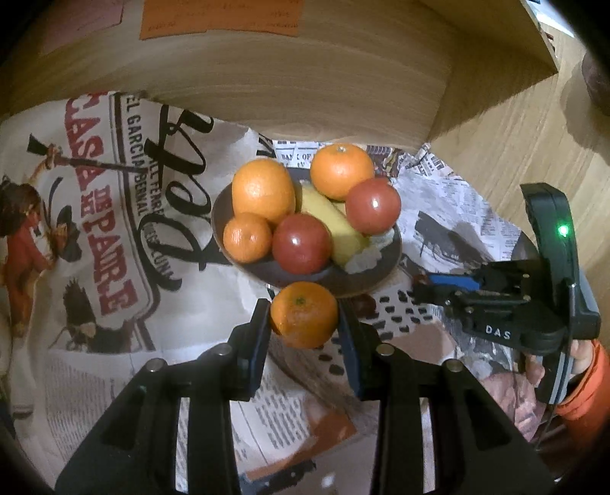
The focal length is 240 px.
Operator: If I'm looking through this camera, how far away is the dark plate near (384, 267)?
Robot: 8.1 inches
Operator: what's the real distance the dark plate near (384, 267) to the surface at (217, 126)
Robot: 9.1 inches
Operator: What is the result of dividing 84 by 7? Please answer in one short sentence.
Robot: Dividing 84 by 7 gives 12.
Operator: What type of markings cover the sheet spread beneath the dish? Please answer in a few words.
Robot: Printed lettering and pictures
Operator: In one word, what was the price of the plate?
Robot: Unknown
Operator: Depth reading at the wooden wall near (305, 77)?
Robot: 10.6 inches
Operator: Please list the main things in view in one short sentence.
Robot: The photo shows orange and red fruits, a yellow fruit, a dark plate, printed sheets, black gripper jaws, a black device with a green light, and part of a person's hand and orange sleeve.
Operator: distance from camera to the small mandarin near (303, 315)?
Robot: 3.9 inches
